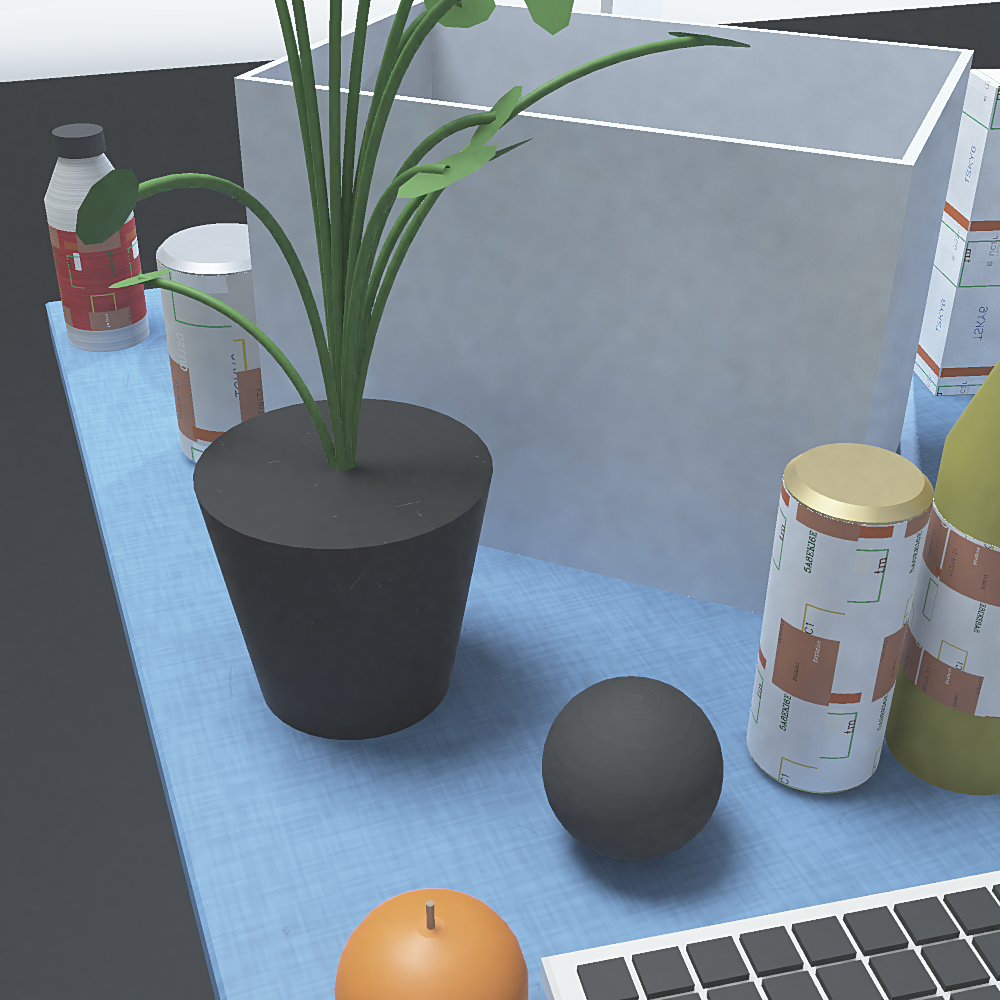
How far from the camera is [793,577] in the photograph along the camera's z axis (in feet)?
1.61

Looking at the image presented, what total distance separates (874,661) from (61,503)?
2.12 m

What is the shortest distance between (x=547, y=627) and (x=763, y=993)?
22.3cm

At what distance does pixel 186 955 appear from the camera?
1564 millimetres

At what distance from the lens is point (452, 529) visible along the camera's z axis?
1.669ft

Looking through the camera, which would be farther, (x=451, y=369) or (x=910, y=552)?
(x=451, y=369)

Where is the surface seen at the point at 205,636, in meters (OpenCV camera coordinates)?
(-0.135, 0.062, 0.618)

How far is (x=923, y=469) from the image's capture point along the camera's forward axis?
2.475ft

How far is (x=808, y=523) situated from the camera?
18.70 inches

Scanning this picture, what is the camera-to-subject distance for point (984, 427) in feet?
1.55

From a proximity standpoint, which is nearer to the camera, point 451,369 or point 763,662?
point 763,662

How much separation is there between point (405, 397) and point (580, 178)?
14.8cm

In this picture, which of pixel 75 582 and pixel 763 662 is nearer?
pixel 763 662

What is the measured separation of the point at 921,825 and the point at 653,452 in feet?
0.65

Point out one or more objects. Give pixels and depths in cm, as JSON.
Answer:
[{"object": "ball", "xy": [632, 768], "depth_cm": 46.6}]

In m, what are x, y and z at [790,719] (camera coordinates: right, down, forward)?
(0.111, 0.084, 0.517)

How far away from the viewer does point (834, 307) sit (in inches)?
21.66

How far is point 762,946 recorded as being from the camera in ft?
1.48
